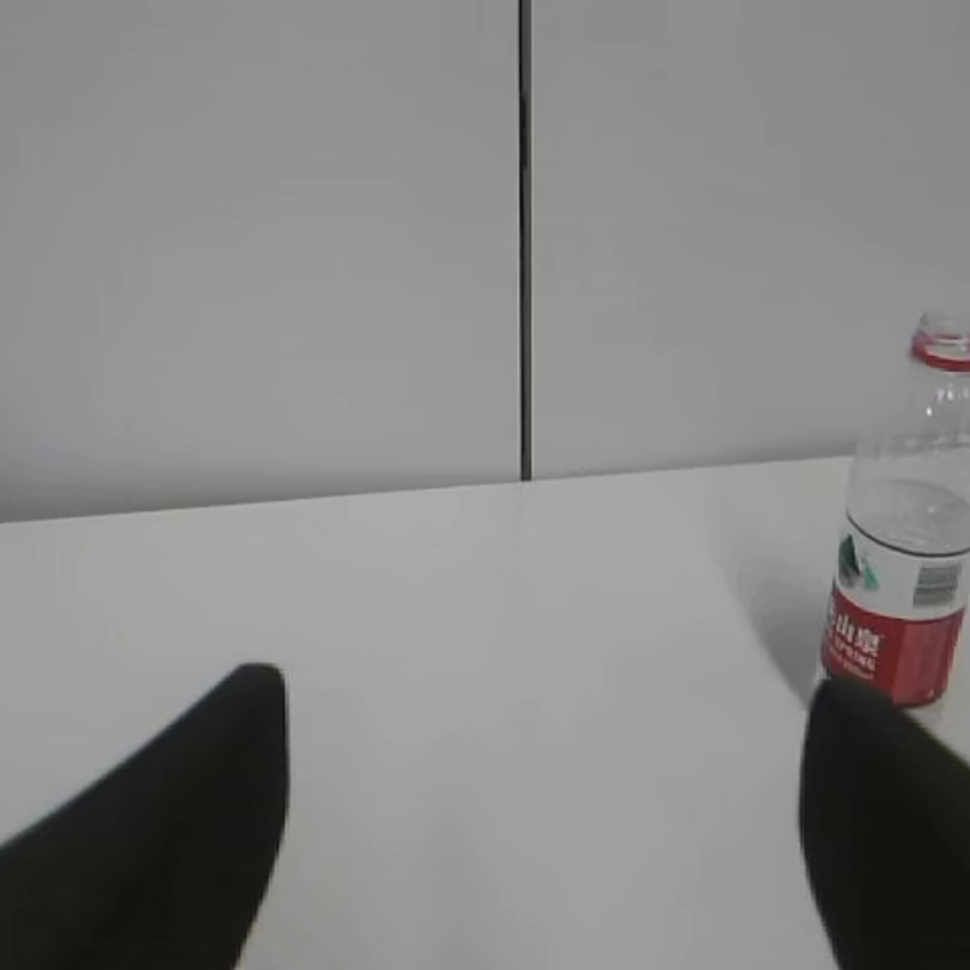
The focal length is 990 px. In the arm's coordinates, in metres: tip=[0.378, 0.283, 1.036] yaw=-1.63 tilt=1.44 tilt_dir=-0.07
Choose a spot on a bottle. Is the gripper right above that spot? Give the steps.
Bottle: pixel (912, 536)
Going straight down, the gripper lands: below the picture
Error right in the picture ≈ 0.159 m
Error up in the picture ≈ 0.260 m
Picture right, in the arm's axes = (cos(yaw), sin(yaw)) = (cos(-1.63), sin(-1.63)) = (-0.059, -0.998)
Picture up, in the arm's axes = (-sin(yaw), cos(yaw)) = (0.998, -0.059)
Move = error right · picture right + error up · picture up = 0.159 · (-0.059, -0.998) + 0.260 · (0.998, -0.059) = (0.250, -0.174) m
New position = tip + move = (0.378, 0.283) + (0.250, -0.174) = (0.628, 0.109) m
Length of the move = √(0.250² + (-0.174)²) = 0.305 m
Lined up (within 0.02 m)? 0.305 ≥ 0.02, so no
